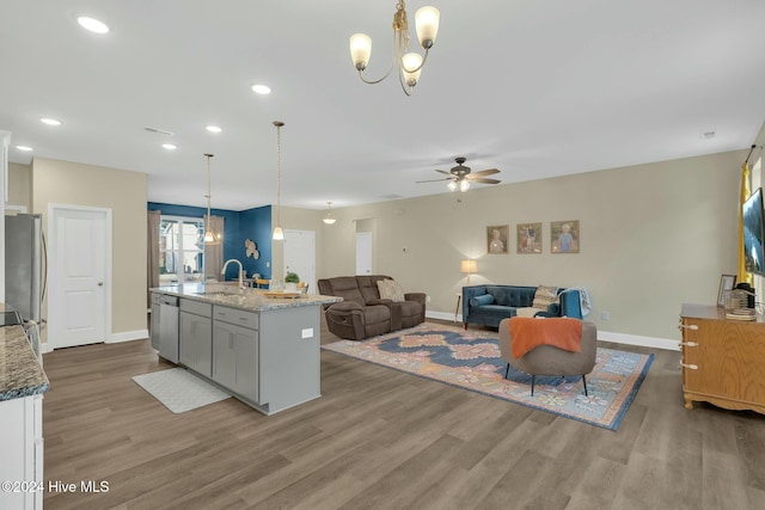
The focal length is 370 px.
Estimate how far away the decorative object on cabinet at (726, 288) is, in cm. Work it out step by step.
Edges: (729, 274), (724, 306)
True size ≈ 37.0 cm
Size in pixels = √((729 − 724)² + (306 − 274)²) = 32 px
Distance from the camera = focal length × true size / size in pixels = 370 × 37.0 / 32 = 427.8 cm
